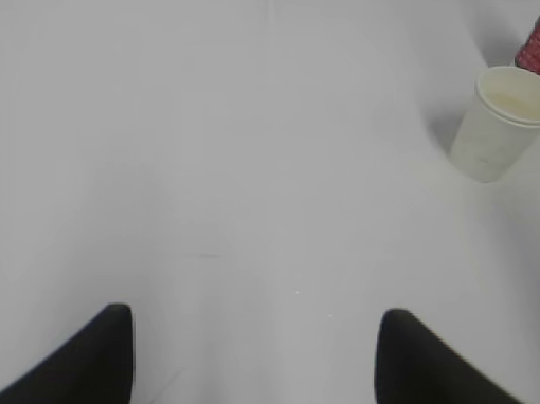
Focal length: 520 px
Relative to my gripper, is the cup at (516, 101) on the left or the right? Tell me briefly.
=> Relative to my fingers, the cup at (516, 101) is on my right.
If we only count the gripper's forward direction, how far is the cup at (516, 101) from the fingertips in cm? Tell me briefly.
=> The along-axis distance from the fingertips to the cup at (516, 101) works out to 33.7 cm.
